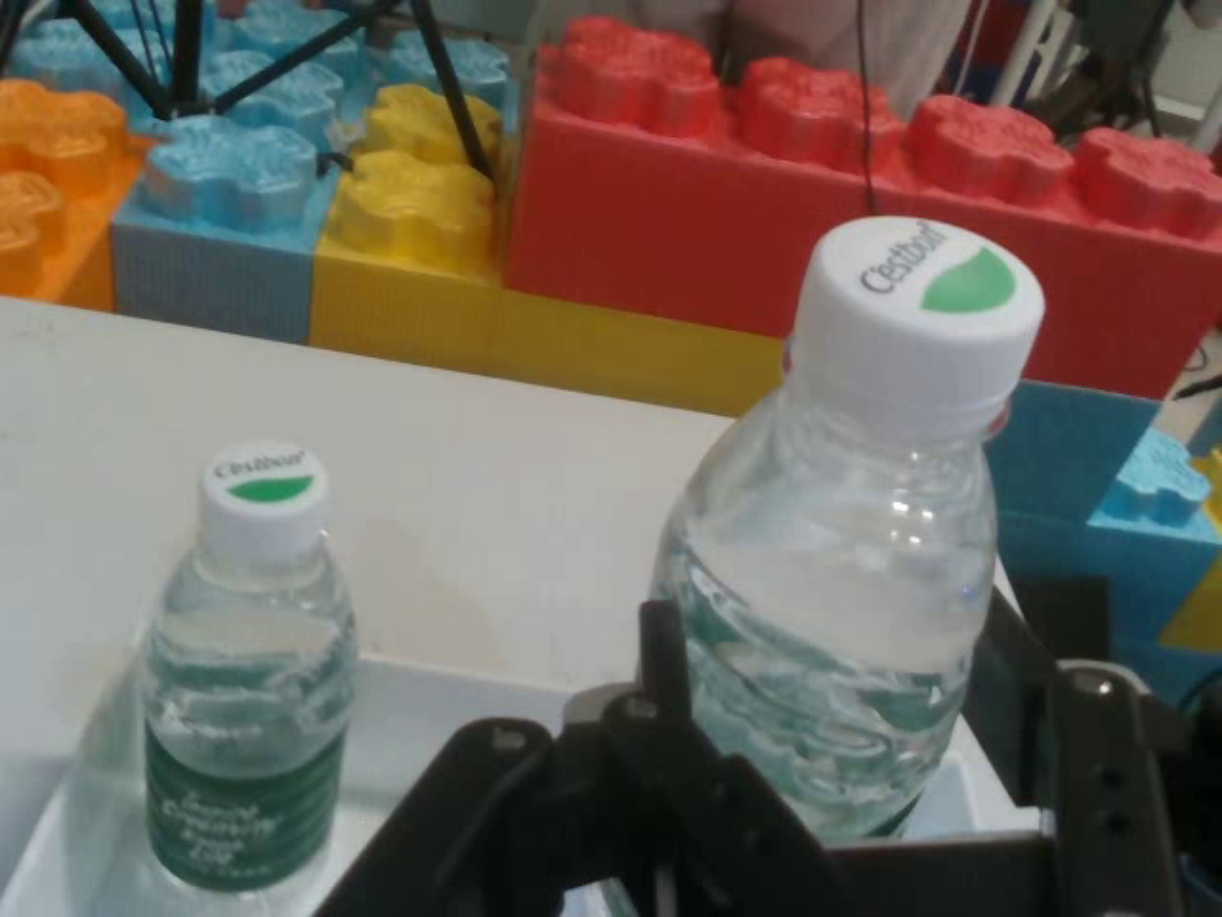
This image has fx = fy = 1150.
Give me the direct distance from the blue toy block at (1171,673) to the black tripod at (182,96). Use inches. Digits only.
45.8
